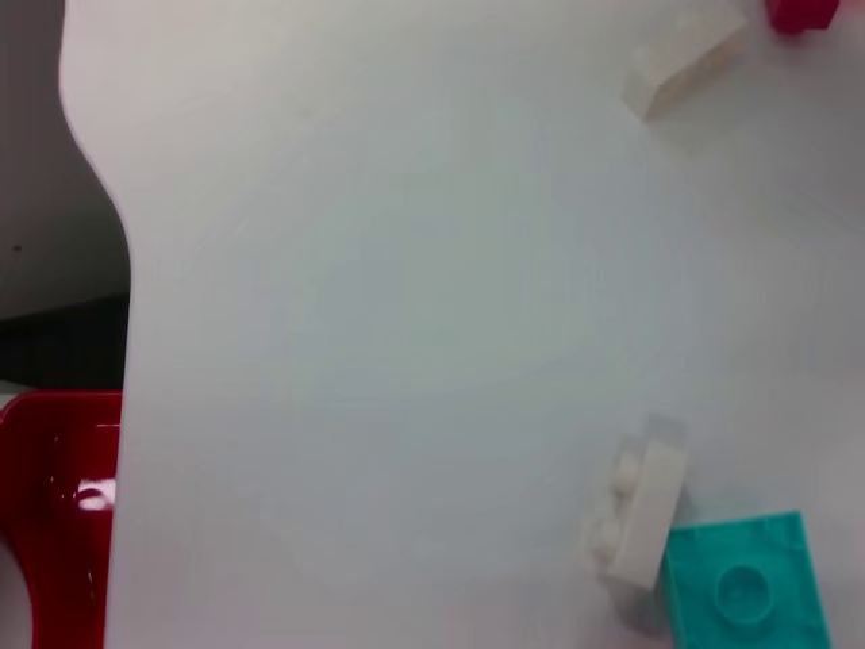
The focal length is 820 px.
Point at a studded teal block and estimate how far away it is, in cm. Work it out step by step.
Position in the image: (739, 584)
Edges: (667, 598), (814, 579)
Size in pixels = √((814 - 667)² + (598 - 579)²) = 148 px
Real size ≈ 3.2 cm
Depth = focal length · real size / size in pixels = 820 · 3.2 / 148 = 17.7 cm
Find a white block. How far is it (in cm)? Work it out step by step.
Position in the image: (704, 37)
Edges: (664, 33), (699, 80)
Size in pixels = √((699 - 664)² + (80 - 33)²) = 59 px
Real size ≈ 1.5 cm
Depth = focal length · real size / size in pixels = 820 · 1.5 / 59 = 20.8 cm
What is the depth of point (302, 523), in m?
0.19
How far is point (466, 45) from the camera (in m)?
0.23
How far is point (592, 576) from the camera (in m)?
0.19
